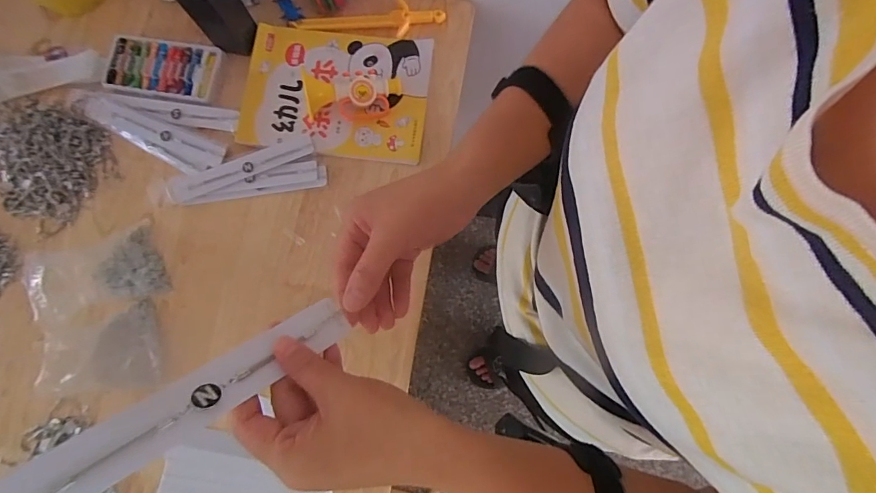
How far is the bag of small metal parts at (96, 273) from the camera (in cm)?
58.7
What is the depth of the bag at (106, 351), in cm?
57.1
